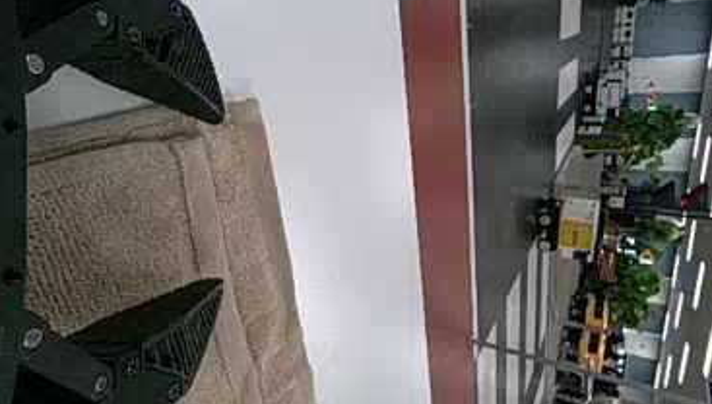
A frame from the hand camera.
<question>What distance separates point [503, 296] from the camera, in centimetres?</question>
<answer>416.2</answer>
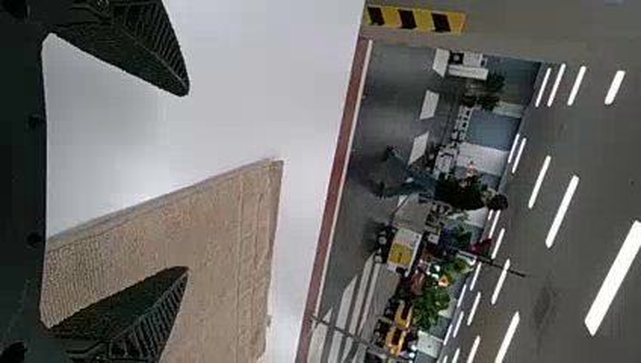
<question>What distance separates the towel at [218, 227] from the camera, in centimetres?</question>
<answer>34.1</answer>
